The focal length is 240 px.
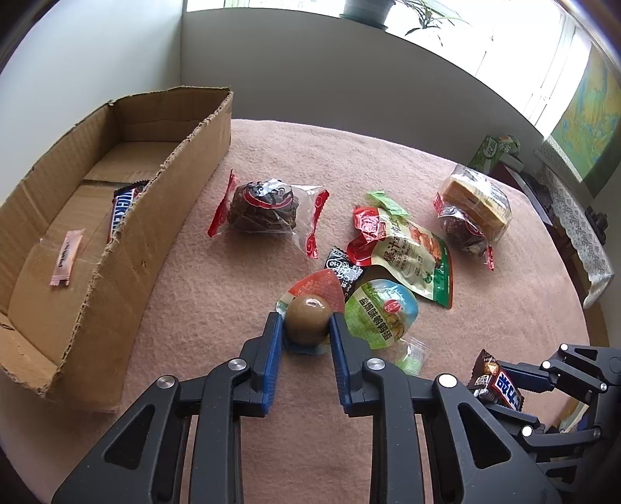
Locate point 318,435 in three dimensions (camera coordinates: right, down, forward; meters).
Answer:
(0.006, 0.090, 0.096)

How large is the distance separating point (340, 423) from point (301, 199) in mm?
138

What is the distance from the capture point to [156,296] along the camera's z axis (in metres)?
0.120

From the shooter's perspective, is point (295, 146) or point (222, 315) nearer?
point (222, 315)

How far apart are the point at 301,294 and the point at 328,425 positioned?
73mm

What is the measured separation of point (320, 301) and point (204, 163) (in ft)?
0.414

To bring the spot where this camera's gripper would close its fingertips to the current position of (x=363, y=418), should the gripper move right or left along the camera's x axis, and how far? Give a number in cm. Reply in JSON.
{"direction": "right", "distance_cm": 3.1}

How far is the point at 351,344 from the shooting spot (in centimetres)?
9.1

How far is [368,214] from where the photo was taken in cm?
18.7

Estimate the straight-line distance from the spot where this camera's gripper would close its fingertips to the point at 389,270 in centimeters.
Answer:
6.7

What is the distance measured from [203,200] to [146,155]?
10.3 centimetres

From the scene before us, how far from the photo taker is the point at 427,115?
0.624 metres

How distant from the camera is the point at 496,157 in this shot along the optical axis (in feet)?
2.072

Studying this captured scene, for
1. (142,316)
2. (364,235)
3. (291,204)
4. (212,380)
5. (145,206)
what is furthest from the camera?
(364,235)

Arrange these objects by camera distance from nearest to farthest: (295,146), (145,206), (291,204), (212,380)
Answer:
(212,380) < (145,206) < (291,204) < (295,146)

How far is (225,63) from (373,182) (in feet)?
1.921

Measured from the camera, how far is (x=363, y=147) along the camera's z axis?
0.868ft

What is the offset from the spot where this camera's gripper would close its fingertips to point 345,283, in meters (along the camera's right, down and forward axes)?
(0.024, -0.018, 0.012)

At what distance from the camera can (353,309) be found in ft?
0.432

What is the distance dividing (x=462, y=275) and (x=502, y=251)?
10.7 centimetres

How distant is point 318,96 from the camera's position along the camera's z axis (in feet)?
1.903

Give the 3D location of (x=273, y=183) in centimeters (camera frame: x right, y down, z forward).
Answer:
(-2.1, -4.7, 14.7)

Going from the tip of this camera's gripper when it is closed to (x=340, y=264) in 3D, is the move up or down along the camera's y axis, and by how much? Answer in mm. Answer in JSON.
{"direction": "up", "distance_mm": 30}

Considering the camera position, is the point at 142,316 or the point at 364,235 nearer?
the point at 142,316

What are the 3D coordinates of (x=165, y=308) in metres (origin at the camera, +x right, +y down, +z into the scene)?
(-0.080, 0.029, 0.118)

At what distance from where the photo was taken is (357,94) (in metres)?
0.577

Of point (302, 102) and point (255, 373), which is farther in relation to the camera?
point (302, 102)
